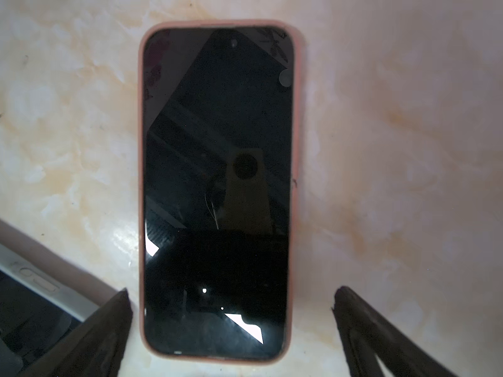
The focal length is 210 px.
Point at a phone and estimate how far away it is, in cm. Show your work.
Position in the image: (219, 90)
Edges: (140, 190), (294, 191)
Size in the image = sqrt((294 - 140)^2 + (191 - 190)^2) = 154 px
Real size ≈ 7.6 cm
Depth = focal length * real size / size in the image = 210 * 7.6 / 154 = 10.4 cm
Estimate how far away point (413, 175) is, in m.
0.104
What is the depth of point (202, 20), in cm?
10.7
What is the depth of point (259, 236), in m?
0.103
